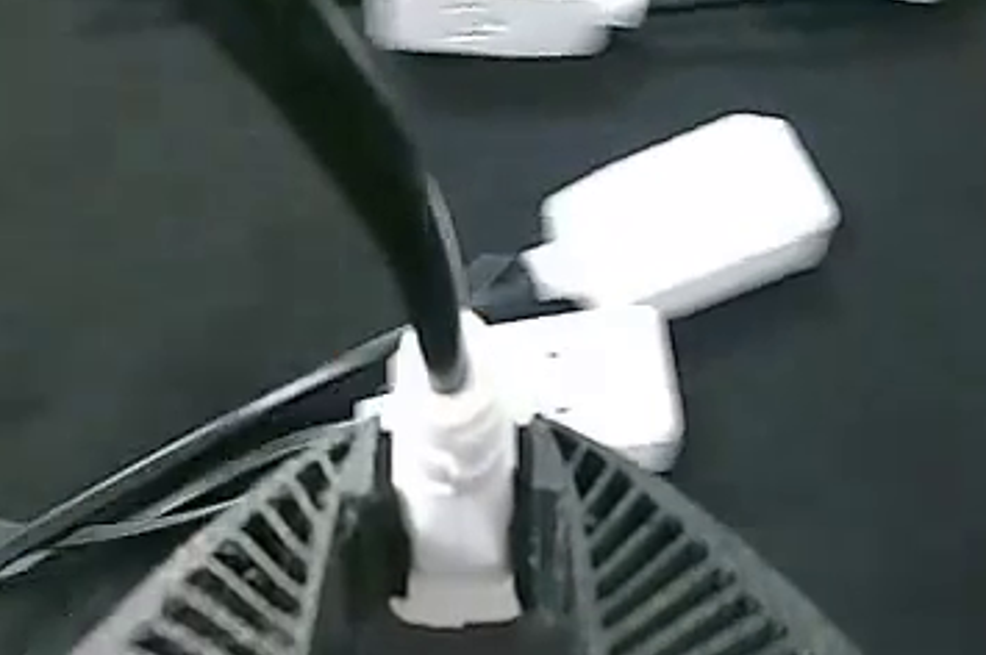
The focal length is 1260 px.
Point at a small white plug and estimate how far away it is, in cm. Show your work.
Pixel: (723, 209)
Endpoints: (537, 284), (818, 172)
Span in the image = √((818 - 537)² + (284 - 172)²) = 302 px
Actual span ≈ 6.2 cm
Distance from the camera = focal length · actual span / span in the image = 1260 · 6.2 / 302 = 25.9 cm
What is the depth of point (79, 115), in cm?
30.0
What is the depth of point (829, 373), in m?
0.258
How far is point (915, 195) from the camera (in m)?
0.276
